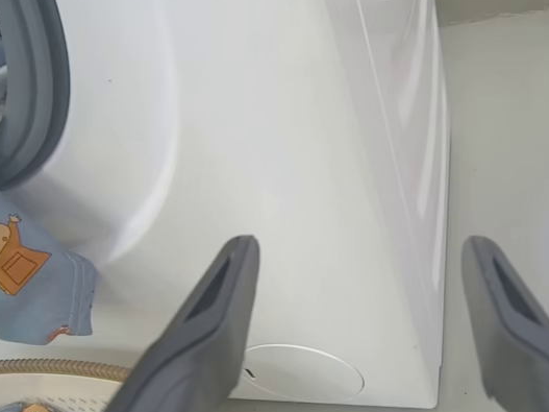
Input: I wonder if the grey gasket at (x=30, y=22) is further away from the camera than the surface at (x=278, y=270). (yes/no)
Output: no
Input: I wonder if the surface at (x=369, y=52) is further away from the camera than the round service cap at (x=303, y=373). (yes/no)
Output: no
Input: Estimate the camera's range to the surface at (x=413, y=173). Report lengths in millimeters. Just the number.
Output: 347
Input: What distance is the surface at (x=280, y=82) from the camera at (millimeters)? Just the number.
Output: 220
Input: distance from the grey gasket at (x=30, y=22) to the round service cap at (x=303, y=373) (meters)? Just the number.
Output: 0.310
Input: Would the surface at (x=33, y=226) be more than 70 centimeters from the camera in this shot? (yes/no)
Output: no
